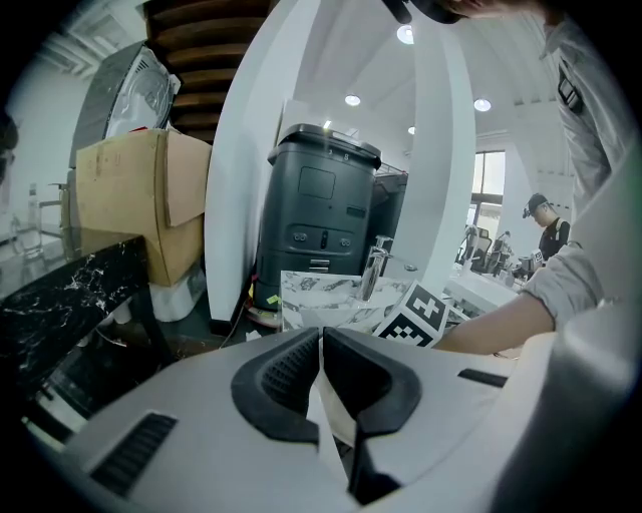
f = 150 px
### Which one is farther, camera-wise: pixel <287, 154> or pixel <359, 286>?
pixel <287, 154>

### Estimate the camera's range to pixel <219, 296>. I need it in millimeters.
611 mm

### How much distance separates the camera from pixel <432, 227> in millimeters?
539 mm

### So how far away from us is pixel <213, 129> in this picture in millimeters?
1474 mm

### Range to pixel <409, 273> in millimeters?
639 mm

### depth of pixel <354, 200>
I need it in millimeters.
732 mm

